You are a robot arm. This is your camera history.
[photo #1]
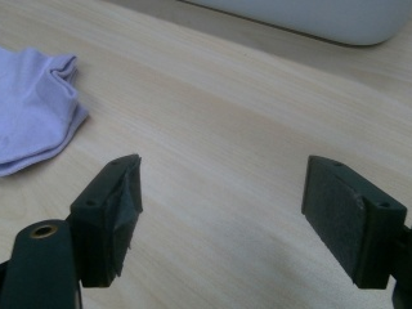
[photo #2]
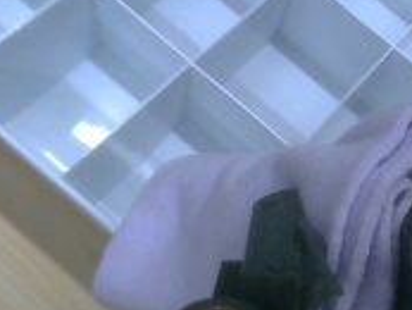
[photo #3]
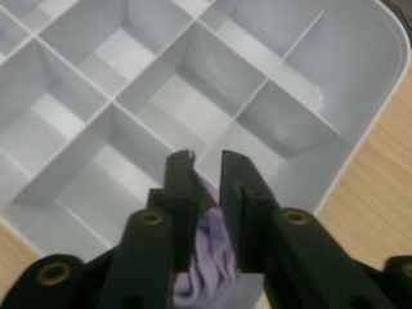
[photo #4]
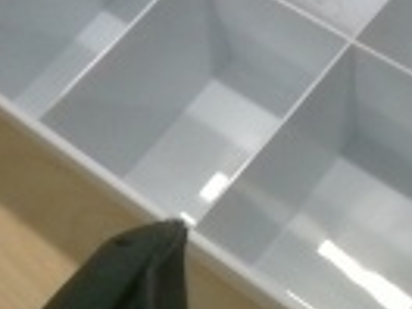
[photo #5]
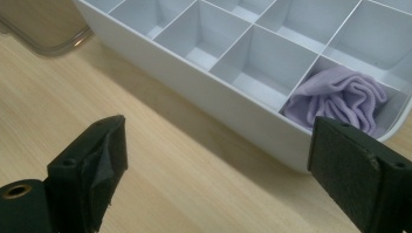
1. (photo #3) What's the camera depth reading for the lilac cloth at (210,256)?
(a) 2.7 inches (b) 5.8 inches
b
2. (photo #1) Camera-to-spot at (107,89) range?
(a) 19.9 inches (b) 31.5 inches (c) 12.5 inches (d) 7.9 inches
d
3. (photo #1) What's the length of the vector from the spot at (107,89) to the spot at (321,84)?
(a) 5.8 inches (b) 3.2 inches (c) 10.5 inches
a
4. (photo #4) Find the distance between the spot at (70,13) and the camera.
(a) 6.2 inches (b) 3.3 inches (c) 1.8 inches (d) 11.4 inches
d
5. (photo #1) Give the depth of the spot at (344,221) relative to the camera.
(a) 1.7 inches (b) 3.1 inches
b
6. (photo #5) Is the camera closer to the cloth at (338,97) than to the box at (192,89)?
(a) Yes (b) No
a
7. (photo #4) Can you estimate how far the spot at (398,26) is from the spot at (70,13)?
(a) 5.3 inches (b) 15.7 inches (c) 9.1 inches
a
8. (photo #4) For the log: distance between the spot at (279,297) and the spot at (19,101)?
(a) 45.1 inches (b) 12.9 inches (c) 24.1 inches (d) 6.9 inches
d
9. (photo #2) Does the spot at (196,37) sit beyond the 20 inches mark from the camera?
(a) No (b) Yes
a
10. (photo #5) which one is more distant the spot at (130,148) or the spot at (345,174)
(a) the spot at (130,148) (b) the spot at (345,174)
a
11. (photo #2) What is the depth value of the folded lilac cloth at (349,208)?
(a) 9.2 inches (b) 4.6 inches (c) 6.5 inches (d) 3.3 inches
d
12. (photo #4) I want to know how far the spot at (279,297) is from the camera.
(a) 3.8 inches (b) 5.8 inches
b
